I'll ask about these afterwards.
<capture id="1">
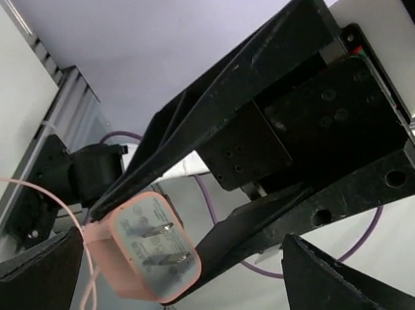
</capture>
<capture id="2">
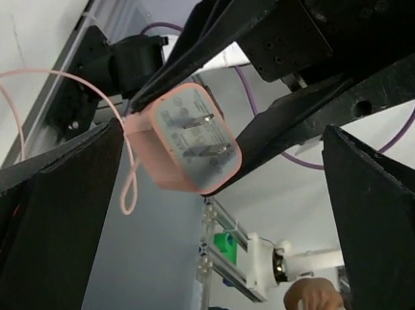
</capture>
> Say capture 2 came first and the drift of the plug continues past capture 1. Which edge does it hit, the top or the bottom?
The bottom
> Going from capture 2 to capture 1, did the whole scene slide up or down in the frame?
Down
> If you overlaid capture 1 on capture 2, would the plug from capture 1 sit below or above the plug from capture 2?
Below
